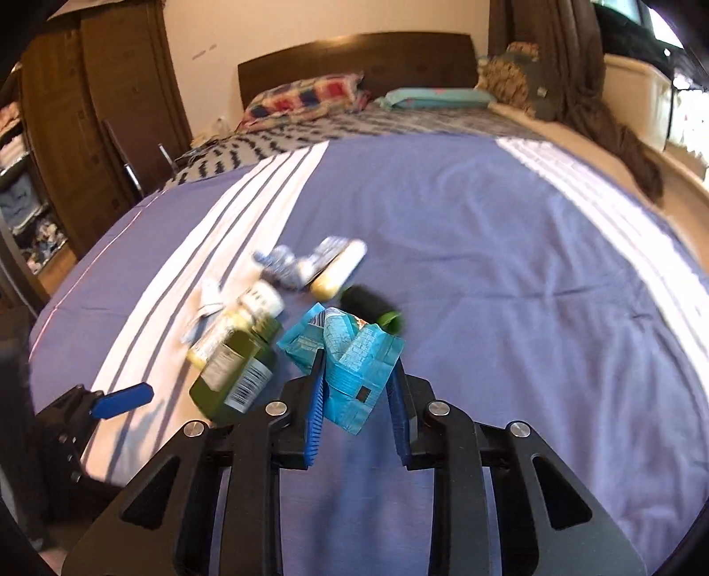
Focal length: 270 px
**what depth is the point at (455, 477) at**
4.6 centimetres

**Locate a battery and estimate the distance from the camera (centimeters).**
Can't see any battery

